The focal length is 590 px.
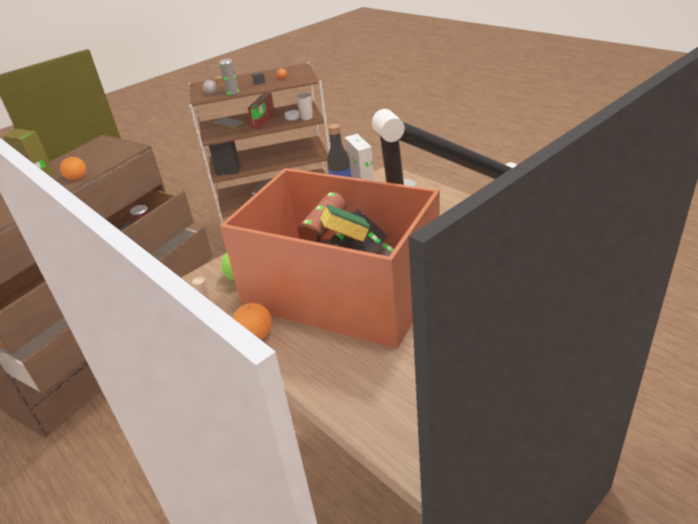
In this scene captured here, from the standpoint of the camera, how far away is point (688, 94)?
0.945m

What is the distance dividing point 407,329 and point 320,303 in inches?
7.29

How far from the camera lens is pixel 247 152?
2.753m

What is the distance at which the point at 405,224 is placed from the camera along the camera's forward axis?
1.306 m

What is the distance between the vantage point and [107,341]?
995 millimetres

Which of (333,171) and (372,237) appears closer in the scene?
(372,237)

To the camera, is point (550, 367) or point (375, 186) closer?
point (550, 367)

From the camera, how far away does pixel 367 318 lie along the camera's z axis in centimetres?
115.8

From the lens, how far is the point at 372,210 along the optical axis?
132.3 centimetres

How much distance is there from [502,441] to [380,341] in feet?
1.055

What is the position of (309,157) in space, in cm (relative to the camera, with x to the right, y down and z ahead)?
(-17.9, -47.0, 264.1)

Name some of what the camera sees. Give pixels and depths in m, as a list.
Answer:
- sponge (345, 223): 1.178 m
- can (314, 221): 1.217 m

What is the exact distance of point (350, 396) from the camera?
1.082m

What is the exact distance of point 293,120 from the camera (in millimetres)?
2550

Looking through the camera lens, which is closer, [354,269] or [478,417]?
[478,417]

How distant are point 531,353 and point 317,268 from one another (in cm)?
43.9

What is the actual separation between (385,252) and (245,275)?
313mm

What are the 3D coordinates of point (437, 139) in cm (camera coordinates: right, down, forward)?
(19.3, -26.7, 127.5)
